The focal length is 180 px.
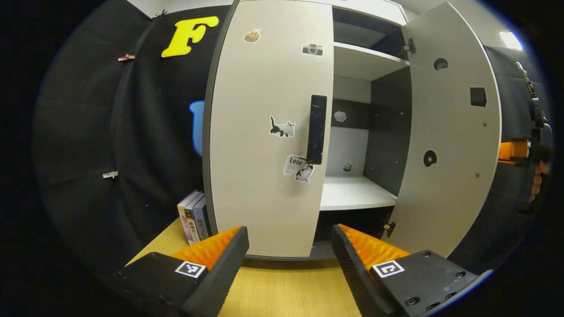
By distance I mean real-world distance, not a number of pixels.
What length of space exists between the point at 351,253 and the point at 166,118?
2.990 ft

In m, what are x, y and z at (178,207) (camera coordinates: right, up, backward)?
(-0.347, -0.192, -0.497)

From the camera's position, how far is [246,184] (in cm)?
38.0

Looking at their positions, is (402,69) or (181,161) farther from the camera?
(181,161)

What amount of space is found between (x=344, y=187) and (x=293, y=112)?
34.6 cm

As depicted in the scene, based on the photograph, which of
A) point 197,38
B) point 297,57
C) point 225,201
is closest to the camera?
point 297,57

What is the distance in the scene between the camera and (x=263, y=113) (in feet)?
1.122

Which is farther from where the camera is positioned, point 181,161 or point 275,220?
point 181,161

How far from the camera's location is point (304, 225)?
0.406 meters

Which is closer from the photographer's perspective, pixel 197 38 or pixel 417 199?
pixel 417 199

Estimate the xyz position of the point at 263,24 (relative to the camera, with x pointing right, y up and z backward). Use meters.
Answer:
(-0.049, 0.354, -0.293)

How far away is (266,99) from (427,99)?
37.3cm

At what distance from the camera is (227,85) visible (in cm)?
32.8

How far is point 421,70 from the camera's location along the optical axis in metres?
0.271

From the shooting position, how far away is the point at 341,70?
50.7cm

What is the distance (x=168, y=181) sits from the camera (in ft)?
2.556

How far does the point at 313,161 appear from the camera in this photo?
332 mm

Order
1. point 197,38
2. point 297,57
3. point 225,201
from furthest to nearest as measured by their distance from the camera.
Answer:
point 197,38, point 225,201, point 297,57

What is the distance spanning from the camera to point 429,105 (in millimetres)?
272

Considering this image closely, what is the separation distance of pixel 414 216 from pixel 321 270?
398 millimetres

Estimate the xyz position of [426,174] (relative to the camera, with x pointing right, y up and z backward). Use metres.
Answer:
(0.329, -0.051, -0.298)

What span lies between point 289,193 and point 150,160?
79.1cm

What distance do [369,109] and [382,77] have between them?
161 millimetres
